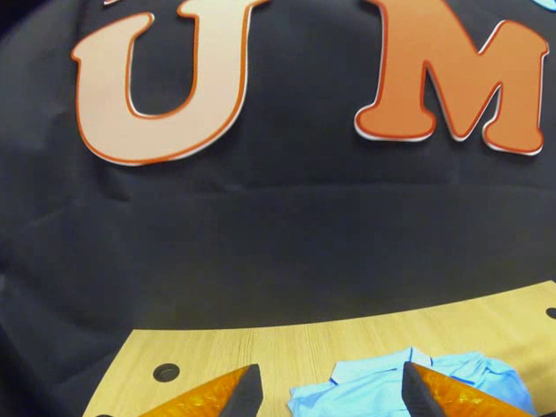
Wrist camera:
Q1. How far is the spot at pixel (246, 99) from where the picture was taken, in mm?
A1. 334 mm

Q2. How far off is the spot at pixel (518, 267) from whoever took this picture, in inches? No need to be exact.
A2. 17 in

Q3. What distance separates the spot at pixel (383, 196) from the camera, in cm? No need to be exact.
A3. 38 cm

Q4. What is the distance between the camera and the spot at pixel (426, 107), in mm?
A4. 320 mm

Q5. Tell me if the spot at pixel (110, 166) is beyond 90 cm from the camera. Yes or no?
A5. no

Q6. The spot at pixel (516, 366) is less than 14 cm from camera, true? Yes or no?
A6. no

